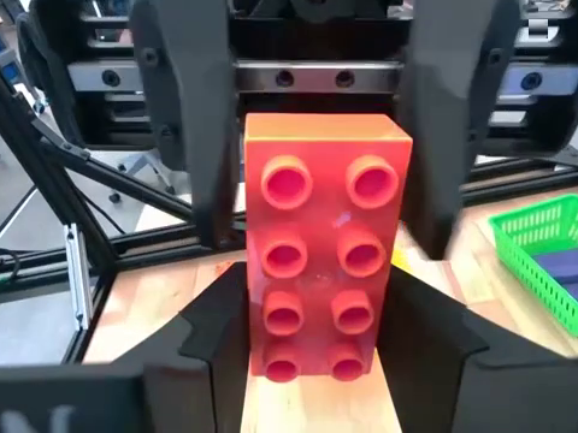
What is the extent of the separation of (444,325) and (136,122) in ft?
0.423

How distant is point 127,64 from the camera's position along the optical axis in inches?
5.31

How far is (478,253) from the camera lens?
1.657ft

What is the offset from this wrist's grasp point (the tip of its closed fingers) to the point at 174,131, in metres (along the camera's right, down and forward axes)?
(-0.046, -0.046, 0.019)

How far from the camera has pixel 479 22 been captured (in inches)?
4.07

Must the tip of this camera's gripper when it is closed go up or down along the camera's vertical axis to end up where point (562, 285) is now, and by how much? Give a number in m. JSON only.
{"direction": "down", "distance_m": 0.057}

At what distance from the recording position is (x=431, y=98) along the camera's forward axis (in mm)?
92

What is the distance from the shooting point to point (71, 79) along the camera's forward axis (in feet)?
0.437

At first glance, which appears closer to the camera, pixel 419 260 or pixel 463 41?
pixel 463 41

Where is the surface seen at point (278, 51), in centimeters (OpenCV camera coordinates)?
(-0.3, -5.0, 11.8)

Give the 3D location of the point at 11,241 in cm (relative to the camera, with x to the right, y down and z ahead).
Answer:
(-177.0, 15.7, 241.4)

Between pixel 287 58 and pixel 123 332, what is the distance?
50.3 cm

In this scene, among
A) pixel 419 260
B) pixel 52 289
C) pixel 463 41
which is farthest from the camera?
pixel 52 289

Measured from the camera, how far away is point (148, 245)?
64.0cm

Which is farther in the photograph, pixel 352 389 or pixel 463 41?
pixel 352 389

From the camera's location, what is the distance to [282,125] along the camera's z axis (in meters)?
0.082

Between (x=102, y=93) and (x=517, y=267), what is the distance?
1.524ft

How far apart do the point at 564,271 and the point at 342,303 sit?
44.8cm

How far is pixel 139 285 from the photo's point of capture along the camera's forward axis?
1.922 ft

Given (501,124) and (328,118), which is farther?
(501,124)

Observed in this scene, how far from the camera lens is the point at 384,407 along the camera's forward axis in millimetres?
378

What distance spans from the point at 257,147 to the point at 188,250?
55.2cm

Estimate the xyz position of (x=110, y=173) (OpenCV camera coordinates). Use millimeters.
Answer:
(-242, -58, 518)

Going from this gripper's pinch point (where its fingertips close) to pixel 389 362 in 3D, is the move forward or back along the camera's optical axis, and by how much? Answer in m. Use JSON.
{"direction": "back", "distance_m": 0.021}

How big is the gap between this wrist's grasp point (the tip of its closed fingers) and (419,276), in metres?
0.421

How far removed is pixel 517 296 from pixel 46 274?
67.9 cm

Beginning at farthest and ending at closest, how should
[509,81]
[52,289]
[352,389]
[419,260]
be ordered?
[52,289] > [419,260] > [352,389] > [509,81]
